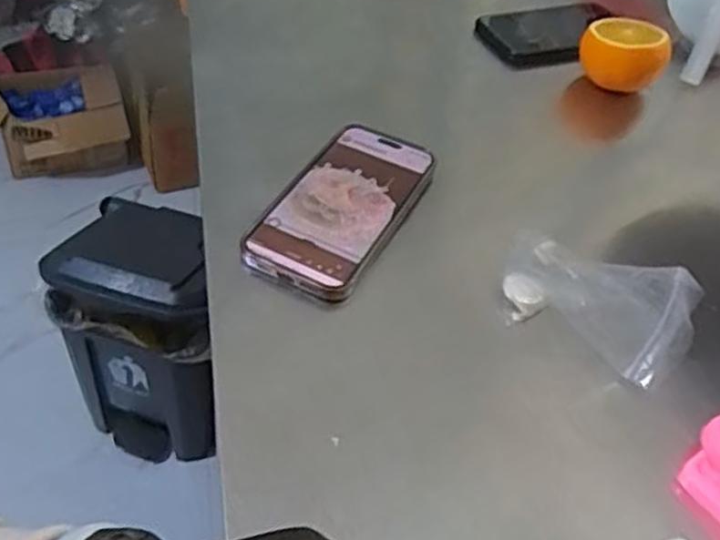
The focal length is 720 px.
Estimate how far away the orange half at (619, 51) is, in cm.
63.5
